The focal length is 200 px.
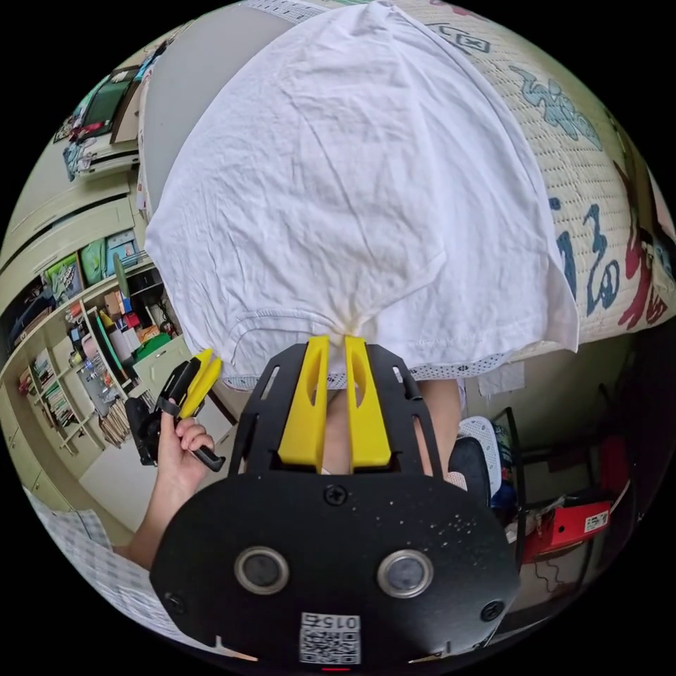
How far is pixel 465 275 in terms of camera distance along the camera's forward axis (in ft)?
0.441

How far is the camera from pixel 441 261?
0.137 meters

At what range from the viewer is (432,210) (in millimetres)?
120

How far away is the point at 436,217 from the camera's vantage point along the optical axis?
0.122 metres

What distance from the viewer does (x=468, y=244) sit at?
0.122 metres

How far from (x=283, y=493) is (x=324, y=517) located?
1.3 cm

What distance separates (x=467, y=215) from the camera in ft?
0.375

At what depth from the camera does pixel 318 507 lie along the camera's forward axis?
1.64 inches

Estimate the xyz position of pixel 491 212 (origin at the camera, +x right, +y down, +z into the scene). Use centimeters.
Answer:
(11.6, -9.8, 10.3)

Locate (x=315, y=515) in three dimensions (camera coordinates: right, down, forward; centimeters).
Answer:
(-0.6, 4.5, 4.0)

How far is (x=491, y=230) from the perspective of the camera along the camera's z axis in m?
0.111

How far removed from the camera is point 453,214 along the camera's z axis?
0.117m

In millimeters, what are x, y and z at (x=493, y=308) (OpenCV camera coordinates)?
(130, -28, 135)
